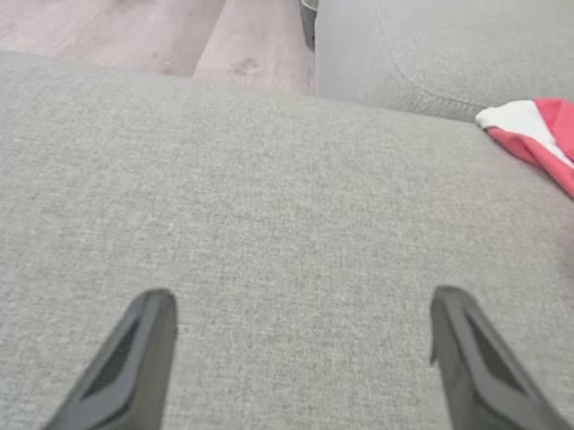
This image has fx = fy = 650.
the spot at pixel <294, 174> distance from viewpoint = 0.31 m
depth gap the spot at pixel <90, 23> vs the spot at pixel <507, 379> = 1.60 m
range the spot at pixel <298, 207> to the spot at pixel <507, 379> = 0.20 m
3D dist the spot at pixel <294, 174> to the spot at pixel <500, 392> = 0.24 m
